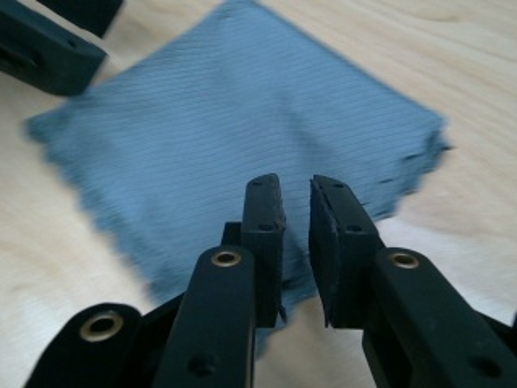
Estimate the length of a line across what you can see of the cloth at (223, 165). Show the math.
Actual size ~ 12.8 cm
Edges: (118, 249), (353, 64)
Size in the image = sqrt((353 - 118)**2 + (249 - 64)**2) = 299 px
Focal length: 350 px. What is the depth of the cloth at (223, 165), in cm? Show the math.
Distance from the camera = focal length * actual size / size in the image = 350 * 12.8 / 299 = 15.0 cm
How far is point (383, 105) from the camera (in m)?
0.152
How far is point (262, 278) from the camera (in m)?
0.071
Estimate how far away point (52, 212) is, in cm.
13.3
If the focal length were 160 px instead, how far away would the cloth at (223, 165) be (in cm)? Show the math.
Distance from the camera = focal length * actual size / size in the image = 160 * 12.8 / 299 = 6.8 cm
